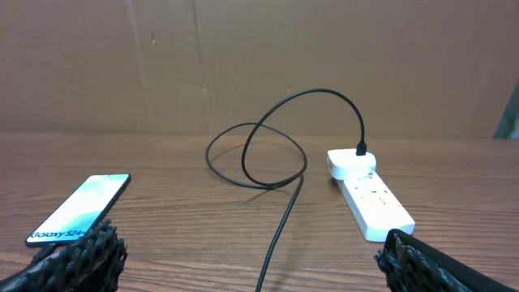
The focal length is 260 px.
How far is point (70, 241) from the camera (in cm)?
33.1
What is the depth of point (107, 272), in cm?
8.4
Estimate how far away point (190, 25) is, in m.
0.549
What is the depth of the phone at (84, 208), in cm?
40.1
